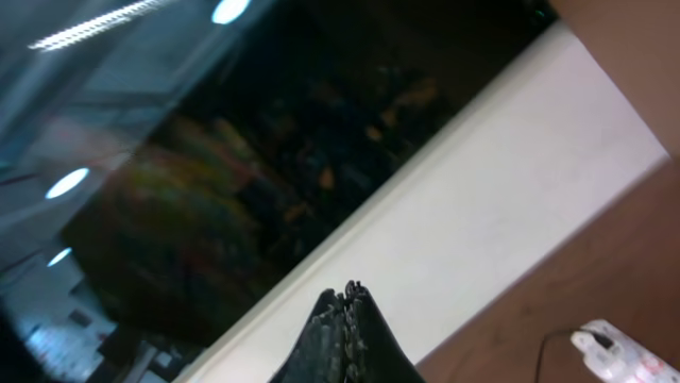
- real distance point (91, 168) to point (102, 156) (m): 0.14
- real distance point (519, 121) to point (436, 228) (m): 0.29
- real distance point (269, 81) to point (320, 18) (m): 0.61
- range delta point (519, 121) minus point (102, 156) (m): -2.05
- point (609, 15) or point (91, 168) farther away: point (91, 168)
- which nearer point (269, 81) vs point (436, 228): point (436, 228)
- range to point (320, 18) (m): 2.57
